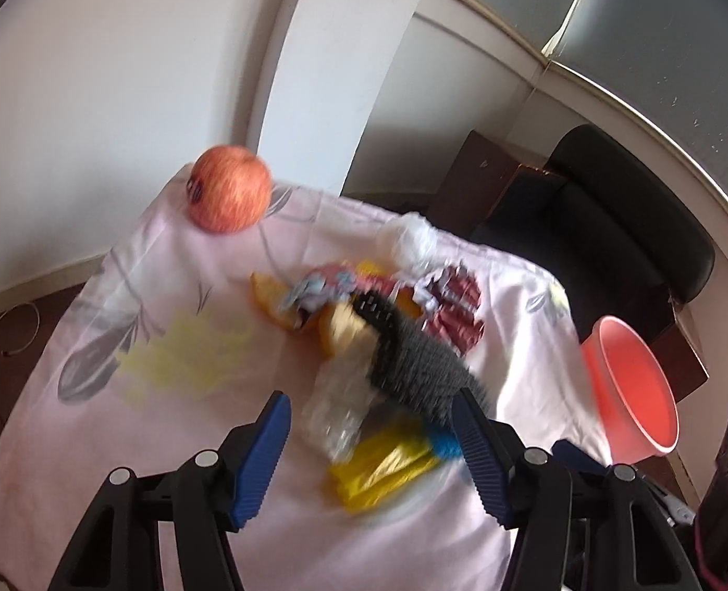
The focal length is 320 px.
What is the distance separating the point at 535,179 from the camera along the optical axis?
0.81m

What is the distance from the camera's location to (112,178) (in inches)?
21.78

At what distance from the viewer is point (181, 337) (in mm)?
197

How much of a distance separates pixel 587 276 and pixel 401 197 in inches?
33.63

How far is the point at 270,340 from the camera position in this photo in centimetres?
22.1

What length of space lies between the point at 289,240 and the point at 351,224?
0.243 ft

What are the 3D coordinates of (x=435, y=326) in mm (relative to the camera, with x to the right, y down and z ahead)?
(59, 25, 258)

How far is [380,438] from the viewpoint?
0.18 meters

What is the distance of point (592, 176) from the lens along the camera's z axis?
3.057ft

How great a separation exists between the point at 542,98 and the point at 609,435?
5.058ft

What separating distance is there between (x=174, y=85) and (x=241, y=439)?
0.75 meters

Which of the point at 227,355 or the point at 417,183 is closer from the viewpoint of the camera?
the point at 227,355

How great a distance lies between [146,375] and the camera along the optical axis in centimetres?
16.9

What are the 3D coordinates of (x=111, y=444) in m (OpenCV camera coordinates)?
(-0.150, 0.084, 0.130)

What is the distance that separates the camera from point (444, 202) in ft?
2.98

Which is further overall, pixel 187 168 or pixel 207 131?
pixel 207 131

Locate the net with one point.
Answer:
[413, 362]

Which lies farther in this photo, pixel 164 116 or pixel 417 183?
pixel 417 183
